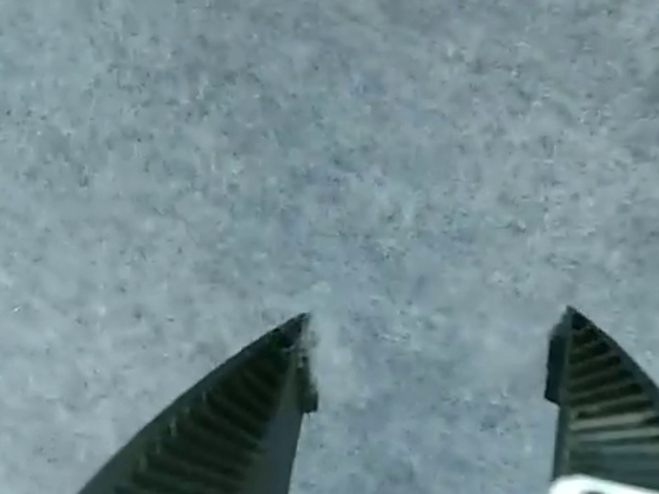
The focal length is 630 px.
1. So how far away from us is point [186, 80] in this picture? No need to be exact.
Around 22 centimetres.
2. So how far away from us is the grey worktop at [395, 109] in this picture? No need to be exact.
Around 20 centimetres.
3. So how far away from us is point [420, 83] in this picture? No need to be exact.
Around 20 centimetres.
